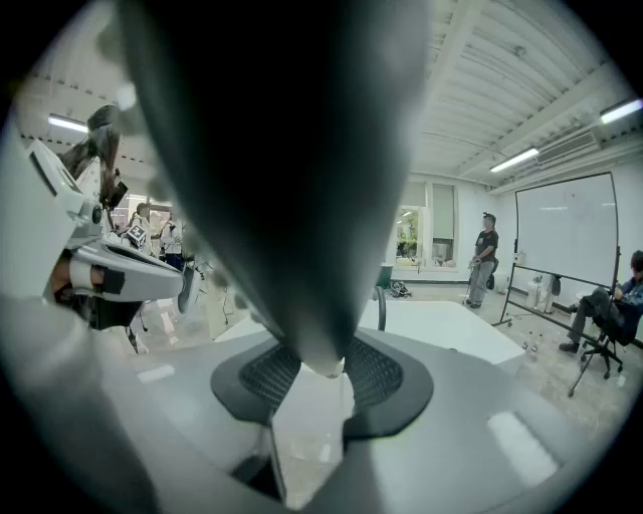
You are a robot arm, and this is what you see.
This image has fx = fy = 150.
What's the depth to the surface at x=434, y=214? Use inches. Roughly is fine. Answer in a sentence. The camera sees the surface at x=434, y=214 at a depth of 125 inches.
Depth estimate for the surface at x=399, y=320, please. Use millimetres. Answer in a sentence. The surface at x=399, y=320 lies at roughly 1017 millimetres from the camera.
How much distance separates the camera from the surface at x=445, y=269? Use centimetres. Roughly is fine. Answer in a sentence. Along the camera's viewing axis, the surface at x=445, y=269 is 316 centimetres out.
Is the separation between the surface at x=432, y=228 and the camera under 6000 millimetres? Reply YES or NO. YES
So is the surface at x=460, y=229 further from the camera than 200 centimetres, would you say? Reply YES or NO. YES
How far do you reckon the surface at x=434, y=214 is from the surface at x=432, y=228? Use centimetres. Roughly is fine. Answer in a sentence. The distance of the surface at x=434, y=214 from the surface at x=432, y=228 is about 37 centimetres.
